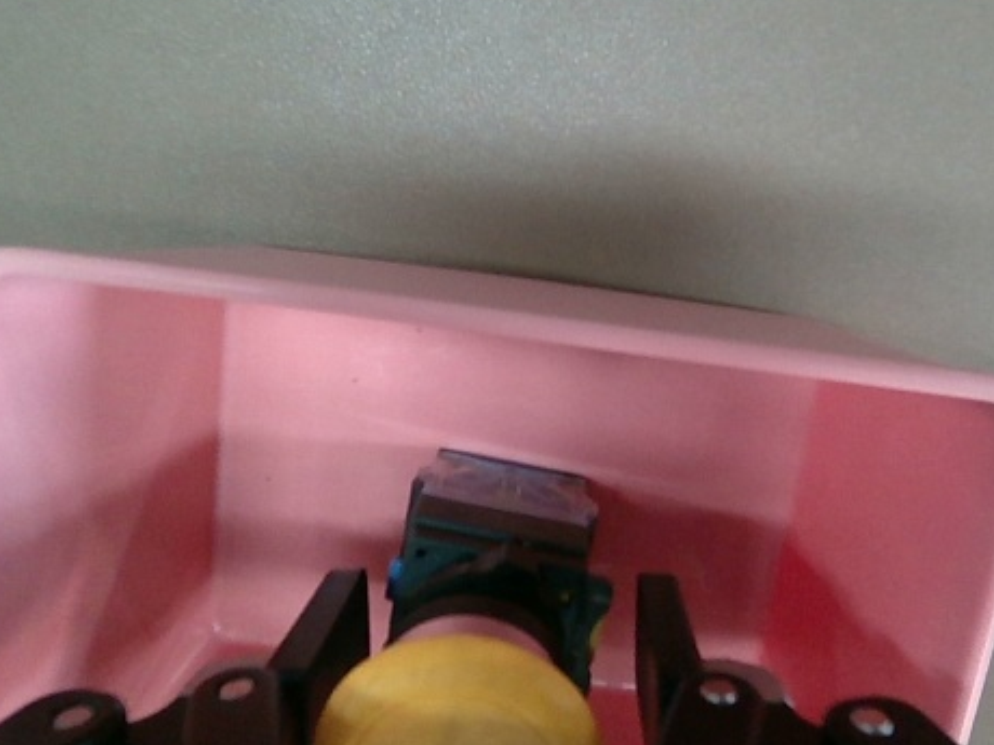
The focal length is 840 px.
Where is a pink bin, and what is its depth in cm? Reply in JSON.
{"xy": [199, 430], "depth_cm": 17.1}
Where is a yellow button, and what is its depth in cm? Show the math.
Location: (454, 733)
Opposite edges: (316, 733), (597, 733)
Size in the image = 597 − 316 = 281 px
True size ≈ 3.7 cm
Depth = focal length × true size / size in the image = 840 × 3.7 / 281 = 11.1 cm
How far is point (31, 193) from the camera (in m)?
0.17
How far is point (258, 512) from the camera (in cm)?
18.5
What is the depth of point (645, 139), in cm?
17.2
